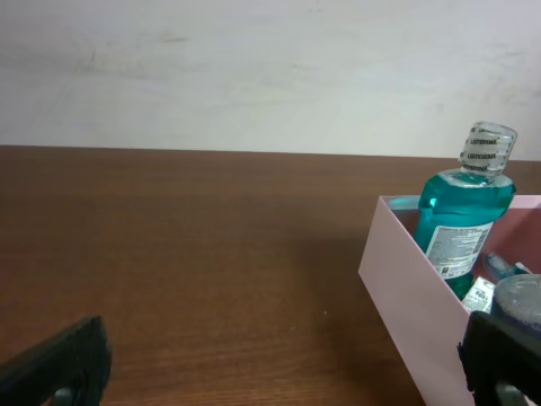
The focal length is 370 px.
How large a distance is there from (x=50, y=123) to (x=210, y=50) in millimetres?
266

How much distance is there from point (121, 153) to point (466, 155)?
49.5 centimetres

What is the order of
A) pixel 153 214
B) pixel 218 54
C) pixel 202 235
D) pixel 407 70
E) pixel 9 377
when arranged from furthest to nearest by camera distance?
1. pixel 407 70
2. pixel 218 54
3. pixel 153 214
4. pixel 202 235
5. pixel 9 377

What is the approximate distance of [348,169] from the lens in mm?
603

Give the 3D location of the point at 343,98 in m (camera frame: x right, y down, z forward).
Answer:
(0.121, -0.173, 0.602)

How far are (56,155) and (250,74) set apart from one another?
0.32m

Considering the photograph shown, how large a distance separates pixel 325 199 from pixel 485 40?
0.39 meters

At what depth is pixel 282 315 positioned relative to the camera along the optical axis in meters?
0.32

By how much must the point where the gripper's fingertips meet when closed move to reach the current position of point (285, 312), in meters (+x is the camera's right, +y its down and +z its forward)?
(0.010, 0.063, 0.229)

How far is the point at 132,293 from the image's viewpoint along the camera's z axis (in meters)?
0.33

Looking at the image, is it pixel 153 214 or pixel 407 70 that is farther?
pixel 407 70

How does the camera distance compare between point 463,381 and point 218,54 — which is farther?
point 218,54

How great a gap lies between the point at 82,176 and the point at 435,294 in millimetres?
467

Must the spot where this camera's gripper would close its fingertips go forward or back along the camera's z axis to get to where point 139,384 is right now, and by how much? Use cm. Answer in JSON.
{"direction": "forward", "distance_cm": 16.4}

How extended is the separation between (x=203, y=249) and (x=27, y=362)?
323 millimetres

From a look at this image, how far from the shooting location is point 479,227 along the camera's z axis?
0.929 feet

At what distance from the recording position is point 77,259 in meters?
0.36

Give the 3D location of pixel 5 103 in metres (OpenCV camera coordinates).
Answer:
(-0.382, -0.144, 0.543)

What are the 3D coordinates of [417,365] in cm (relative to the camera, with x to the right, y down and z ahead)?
(11.1, 12.3, 26.8)

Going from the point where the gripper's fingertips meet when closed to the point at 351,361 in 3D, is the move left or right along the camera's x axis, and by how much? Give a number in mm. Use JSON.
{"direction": "right", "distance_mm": 60}

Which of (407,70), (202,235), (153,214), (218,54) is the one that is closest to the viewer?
(202,235)

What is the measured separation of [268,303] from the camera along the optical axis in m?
0.33

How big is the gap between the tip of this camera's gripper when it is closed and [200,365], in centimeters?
20.6

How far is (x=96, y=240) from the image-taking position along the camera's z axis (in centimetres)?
39.3

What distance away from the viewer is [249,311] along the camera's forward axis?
0.32 m

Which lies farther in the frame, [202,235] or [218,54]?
[218,54]

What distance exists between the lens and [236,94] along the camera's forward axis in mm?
577
